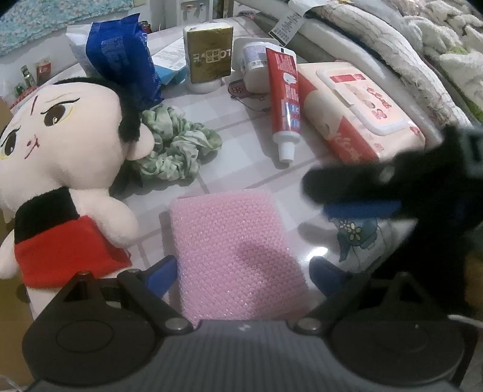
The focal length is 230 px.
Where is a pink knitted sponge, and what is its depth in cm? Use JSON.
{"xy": [235, 241], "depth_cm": 13.7}
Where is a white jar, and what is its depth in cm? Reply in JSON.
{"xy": [254, 60], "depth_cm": 22.6}
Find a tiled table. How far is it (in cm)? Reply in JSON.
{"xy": [251, 151], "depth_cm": 22.3}
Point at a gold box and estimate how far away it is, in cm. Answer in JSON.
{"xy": [210, 57], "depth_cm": 21.7}
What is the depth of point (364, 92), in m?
0.21
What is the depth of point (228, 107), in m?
0.25
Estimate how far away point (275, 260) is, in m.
0.13
